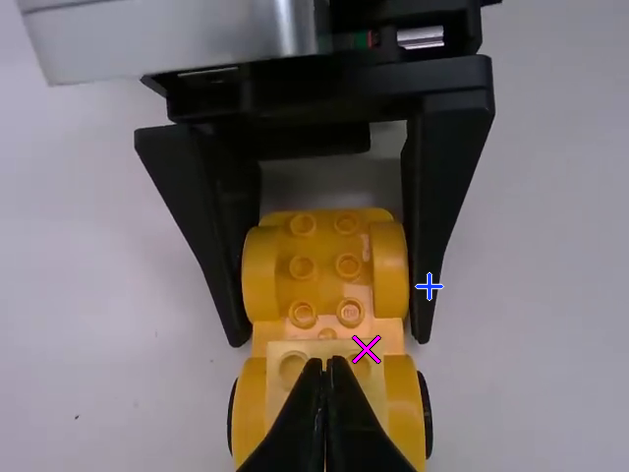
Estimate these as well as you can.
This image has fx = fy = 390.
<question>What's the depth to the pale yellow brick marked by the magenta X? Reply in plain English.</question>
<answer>I'd estimate 11.2 cm.</answer>
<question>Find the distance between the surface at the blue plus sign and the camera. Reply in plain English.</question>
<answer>Depth: 12.4 cm.</answer>
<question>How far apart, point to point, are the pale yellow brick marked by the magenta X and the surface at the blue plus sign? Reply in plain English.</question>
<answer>Roughly 3.1 cm in a straight line.</answer>
